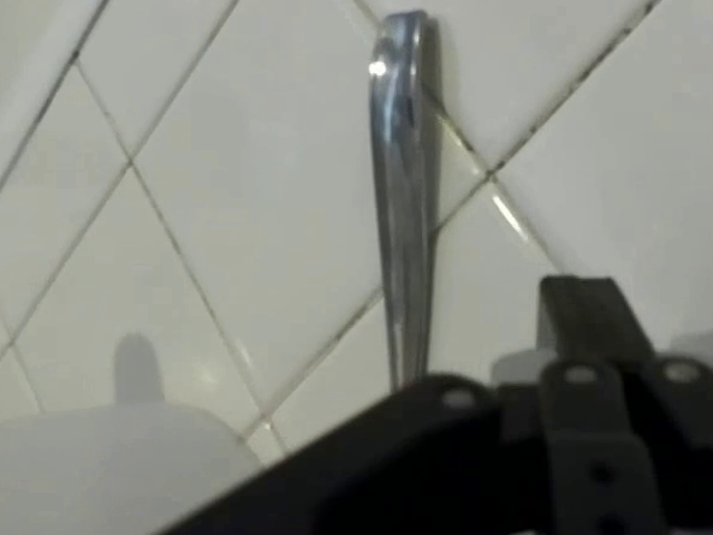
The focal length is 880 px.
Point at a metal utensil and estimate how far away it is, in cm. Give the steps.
Position in the image: (400, 201)
Edges: (377, 199), (435, 199)
Apparent span = 435 - 377 = 58 px
Real span: about 1.6 cm
Depth = focal length * real span / apparent span = 880 * 1.6 / 58 = 24.3 cm
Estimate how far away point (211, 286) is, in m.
0.294
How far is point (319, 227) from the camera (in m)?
0.264
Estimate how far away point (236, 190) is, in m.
0.286
